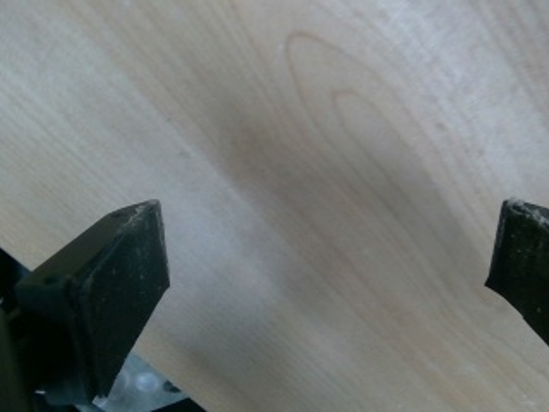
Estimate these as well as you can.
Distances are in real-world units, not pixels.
(1) How long would a straight line from the spot at pixel (30, 48) to the spot at pixel (472, 371) be?
Solution: 19.6 centimetres
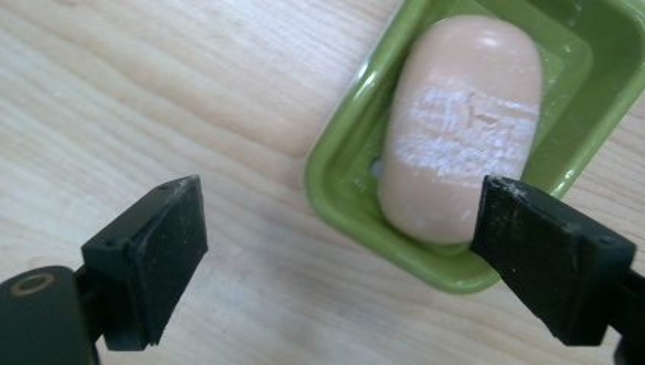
(2) How long would a straight line from the spot at pixel (434, 55) to the spot at pixel (572, 218) be?
Solution: 7.4 centimetres
